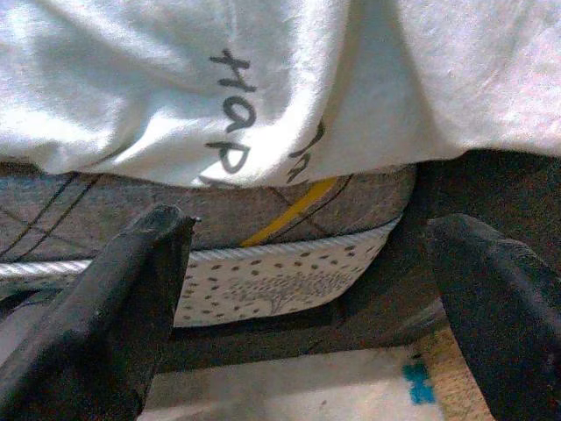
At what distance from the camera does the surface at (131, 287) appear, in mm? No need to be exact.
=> 63 mm.
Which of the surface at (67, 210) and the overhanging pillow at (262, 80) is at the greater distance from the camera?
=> The surface at (67, 210).
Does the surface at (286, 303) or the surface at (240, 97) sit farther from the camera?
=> The surface at (286, 303).
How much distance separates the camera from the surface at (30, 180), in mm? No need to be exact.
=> 177 mm.
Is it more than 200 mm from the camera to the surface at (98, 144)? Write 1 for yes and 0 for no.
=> 0
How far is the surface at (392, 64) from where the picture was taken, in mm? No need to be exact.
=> 132 mm.
